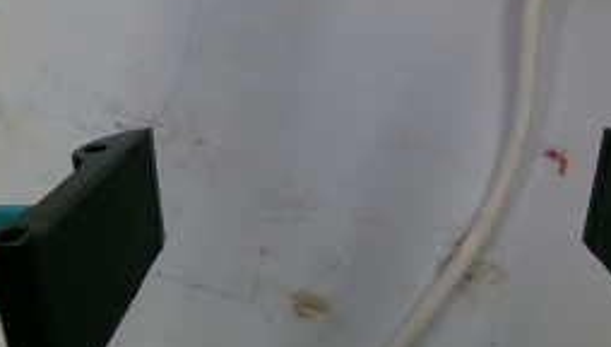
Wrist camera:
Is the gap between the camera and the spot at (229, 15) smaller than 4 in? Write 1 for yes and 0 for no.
0
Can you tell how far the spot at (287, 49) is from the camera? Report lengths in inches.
Around 8.1 in
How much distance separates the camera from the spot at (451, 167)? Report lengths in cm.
Around 20.1 cm
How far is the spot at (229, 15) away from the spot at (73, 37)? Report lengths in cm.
Around 6.8 cm
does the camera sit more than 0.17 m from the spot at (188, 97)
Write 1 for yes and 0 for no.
1
